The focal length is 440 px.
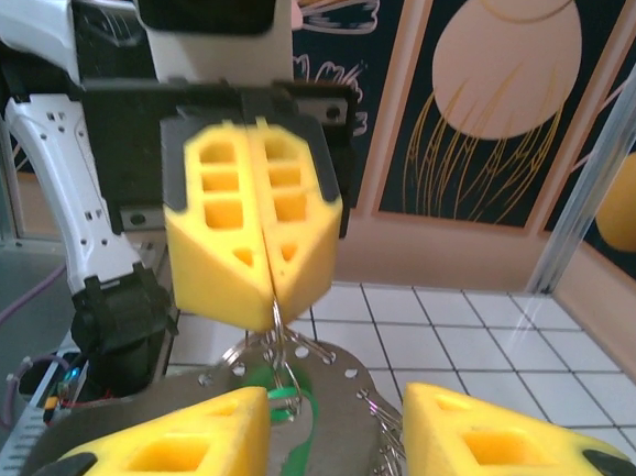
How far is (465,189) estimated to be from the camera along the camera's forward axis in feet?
2.640

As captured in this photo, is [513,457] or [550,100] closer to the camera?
[513,457]

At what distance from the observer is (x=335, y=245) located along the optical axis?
0.133 metres

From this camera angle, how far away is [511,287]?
92.5cm

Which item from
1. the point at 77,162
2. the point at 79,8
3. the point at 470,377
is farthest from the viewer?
the point at 470,377

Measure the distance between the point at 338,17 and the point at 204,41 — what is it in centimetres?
55.2

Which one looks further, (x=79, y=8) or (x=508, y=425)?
(x=79, y=8)

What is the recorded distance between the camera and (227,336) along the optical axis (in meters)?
0.606

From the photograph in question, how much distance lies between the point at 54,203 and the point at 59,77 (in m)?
0.123

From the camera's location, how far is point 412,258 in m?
0.855

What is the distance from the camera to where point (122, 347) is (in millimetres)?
440

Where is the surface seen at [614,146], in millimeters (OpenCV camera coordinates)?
(534, -164, 769)

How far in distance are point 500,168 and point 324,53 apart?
38.2 centimetres

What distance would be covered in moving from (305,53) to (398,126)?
7.66 inches

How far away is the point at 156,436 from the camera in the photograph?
0.070 m

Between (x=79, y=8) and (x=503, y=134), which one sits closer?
(x=79, y=8)

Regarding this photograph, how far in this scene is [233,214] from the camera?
0.124 meters

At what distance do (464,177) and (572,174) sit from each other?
0.216 m

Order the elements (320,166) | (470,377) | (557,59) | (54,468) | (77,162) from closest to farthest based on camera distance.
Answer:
(54,468) < (320,166) < (77,162) < (470,377) < (557,59)

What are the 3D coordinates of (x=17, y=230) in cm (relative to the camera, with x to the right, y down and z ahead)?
(-49.0, -1.2, 71.1)

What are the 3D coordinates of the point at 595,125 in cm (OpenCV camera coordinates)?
(50.0, -20.2, 76.9)

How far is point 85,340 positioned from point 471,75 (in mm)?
664

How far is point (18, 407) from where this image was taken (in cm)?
46.2
